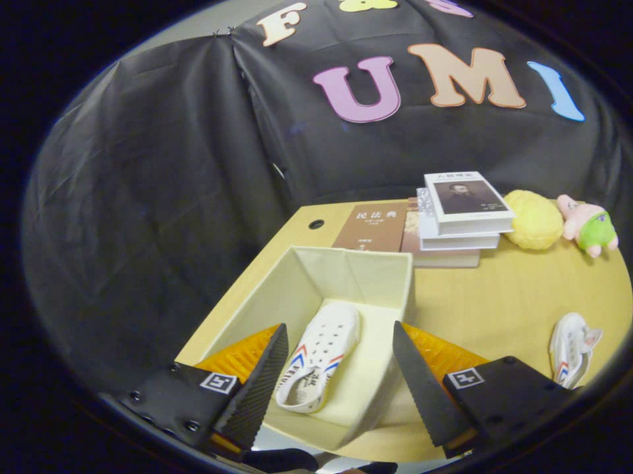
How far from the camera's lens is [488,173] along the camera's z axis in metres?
0.548

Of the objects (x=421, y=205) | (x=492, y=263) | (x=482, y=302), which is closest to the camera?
(x=482, y=302)

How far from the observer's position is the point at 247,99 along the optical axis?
2.366 feet

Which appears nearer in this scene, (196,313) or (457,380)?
(457,380)

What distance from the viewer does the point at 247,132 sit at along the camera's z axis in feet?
2.540

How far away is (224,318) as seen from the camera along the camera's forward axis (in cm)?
49.3

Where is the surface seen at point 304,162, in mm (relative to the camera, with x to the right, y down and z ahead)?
(-56, -366, 884)

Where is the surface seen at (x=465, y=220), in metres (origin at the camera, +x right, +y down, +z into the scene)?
(0.268, -0.037, 0.324)

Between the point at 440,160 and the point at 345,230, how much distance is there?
1.502ft

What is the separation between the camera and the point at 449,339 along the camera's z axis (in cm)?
26.0

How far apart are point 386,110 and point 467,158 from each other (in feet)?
1.113

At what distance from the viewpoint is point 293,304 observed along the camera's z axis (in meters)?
0.330

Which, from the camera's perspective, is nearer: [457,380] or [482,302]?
[457,380]

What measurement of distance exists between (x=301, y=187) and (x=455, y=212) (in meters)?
0.720

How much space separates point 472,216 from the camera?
0.324 m

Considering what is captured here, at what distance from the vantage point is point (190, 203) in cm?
70.6

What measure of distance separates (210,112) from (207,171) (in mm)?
298
